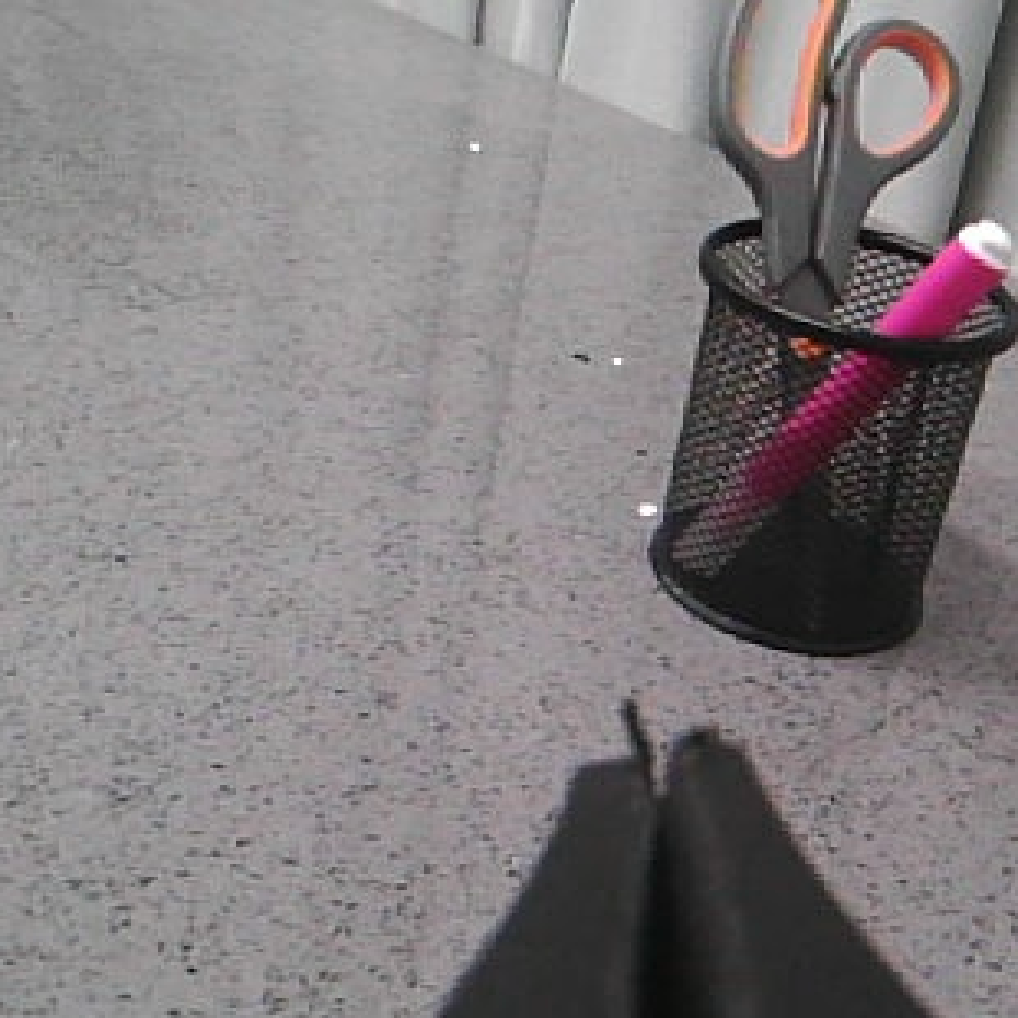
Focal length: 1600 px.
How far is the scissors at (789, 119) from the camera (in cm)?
46.3
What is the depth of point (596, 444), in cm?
52.5
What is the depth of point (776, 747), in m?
0.396
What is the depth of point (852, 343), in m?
0.397
